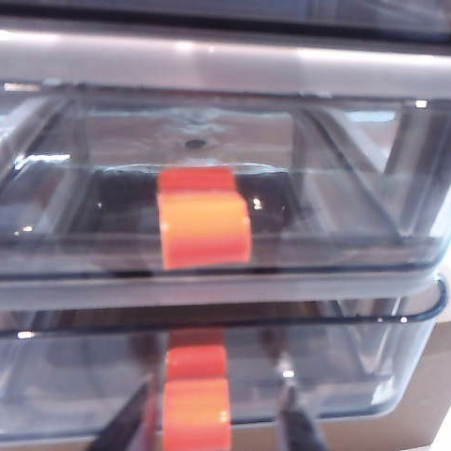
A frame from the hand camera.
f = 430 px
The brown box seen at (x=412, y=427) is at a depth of 0.215m.
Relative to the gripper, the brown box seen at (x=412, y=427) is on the right.
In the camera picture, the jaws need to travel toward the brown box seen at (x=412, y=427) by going down.
